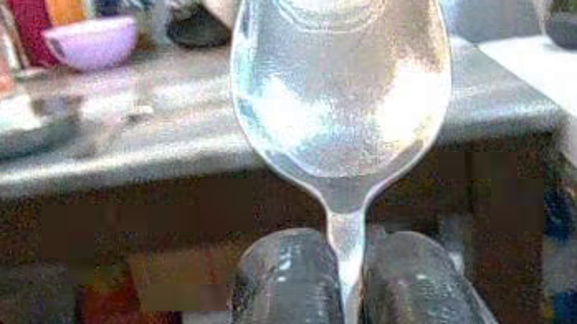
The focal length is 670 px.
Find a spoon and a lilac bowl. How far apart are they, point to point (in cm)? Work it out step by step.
Spoon: pixel (341, 43), depth ~ 11.6 cm
Lilac bowl: pixel (98, 43), depth ~ 97.4 cm
Gap across the image ~ 40.7 cm
Depth gap = 97.4 - 11.6 = 85.8 cm
Straight-line distance = sqrt(gap across the image**2 + depth gap**2) = sqrt(40.7**2 + 85.8**2) = 95.0 cm
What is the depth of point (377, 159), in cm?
11.1
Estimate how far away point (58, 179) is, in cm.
54.7
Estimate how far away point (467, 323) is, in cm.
7.0
